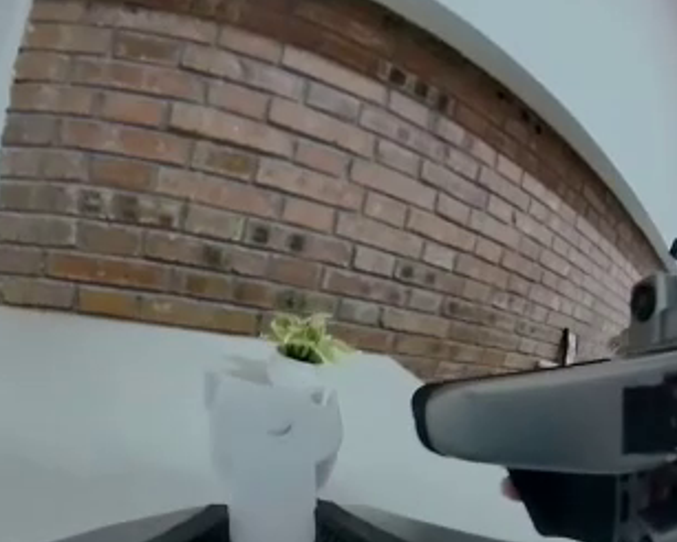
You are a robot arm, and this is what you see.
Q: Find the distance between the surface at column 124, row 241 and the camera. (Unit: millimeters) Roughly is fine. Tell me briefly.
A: The camera is 527 millimetres from the surface at column 124, row 241.
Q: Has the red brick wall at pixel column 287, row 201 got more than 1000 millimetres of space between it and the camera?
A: no
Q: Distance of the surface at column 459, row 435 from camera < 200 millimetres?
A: yes
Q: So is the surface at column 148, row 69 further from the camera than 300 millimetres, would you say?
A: yes
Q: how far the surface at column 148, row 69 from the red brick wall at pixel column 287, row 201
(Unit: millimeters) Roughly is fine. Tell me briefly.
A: Best guess: 354 millimetres.
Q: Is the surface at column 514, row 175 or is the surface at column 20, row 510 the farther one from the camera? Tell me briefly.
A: The surface at column 514, row 175 lies farther out.
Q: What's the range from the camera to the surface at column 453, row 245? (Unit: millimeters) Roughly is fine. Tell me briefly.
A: Close to 871 millimetres.
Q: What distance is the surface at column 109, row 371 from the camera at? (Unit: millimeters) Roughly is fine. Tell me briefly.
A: About 252 millimetres from the camera.
